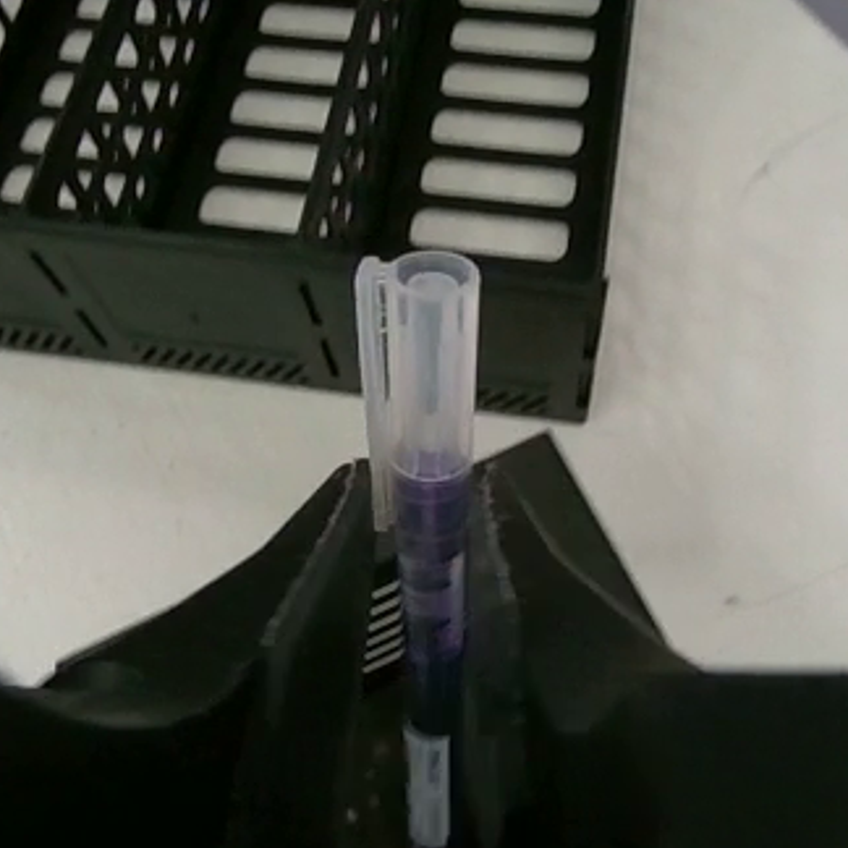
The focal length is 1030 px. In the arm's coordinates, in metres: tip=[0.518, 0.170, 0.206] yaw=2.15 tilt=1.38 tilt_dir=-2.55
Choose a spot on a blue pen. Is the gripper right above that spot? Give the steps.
Blue pen: at (420, 299)
Where the gripper would land: (420, 492)
Gap right in the picture ~ 0.001 m
Gap up in the picture ~ 0.011 m
Picture right, in the arm's axes = (cos(yaw), sin(yaw)) = (cos(2.15), sin(2.15)) = (-0.547, 0.837)
Picture up, in the arm's axes = (-sin(yaw), cos(yaw)) = (-0.837, -0.547)
Move = gap right * picture right + gap up * picture up = 0.001 * (-0.547, 0.837) + 0.011 * (-0.837, -0.547) = (-0.010, -0.005) m
New position = tip + move = (0.518, 0.170) + (-0.010, -0.005) = (0.508, 0.165) m
Length of the move = sqrt((-0.010)**2 + (-0.005)**2) = 0.011 m
Lined up (within 0.02 m)? 0.011 < 0.02, so yes
